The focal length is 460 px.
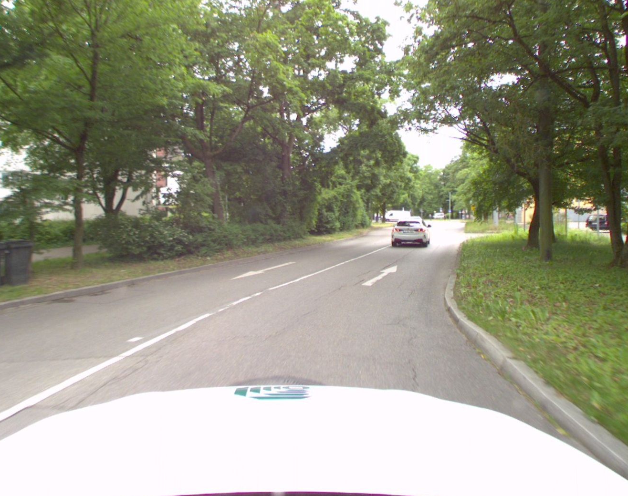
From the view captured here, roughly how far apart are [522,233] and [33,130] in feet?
77.9

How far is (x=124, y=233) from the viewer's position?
13.3 meters

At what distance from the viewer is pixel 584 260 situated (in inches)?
582

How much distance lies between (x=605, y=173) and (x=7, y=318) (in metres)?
14.0

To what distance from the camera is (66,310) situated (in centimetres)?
764

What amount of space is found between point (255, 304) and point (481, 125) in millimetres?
15154

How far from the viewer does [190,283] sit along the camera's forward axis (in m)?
11.0

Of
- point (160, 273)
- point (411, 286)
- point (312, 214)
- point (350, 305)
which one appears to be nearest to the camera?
point (350, 305)

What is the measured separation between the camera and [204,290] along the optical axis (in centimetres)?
981

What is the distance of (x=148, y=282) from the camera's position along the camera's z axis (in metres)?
11.2

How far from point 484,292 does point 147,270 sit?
26.8ft

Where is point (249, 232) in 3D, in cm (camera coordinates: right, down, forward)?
(-278, -66, 1907)

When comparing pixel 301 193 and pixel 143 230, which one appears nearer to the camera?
pixel 143 230

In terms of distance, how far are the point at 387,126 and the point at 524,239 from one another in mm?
9099

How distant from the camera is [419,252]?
20214mm

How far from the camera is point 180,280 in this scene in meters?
11.4

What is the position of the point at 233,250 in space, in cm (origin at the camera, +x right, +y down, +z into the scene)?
(-314, 8, 1732)

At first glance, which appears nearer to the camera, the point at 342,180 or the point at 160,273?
the point at 160,273

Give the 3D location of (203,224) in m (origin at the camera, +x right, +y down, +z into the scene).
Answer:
(-3.87, -0.82, 15.54)

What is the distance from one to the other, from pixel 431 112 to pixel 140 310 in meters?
14.6

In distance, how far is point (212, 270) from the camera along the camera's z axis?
13.5m

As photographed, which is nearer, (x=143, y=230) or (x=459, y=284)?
(x=459, y=284)

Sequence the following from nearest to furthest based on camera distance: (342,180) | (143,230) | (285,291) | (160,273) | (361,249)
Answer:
(285,291)
(160,273)
(143,230)
(361,249)
(342,180)
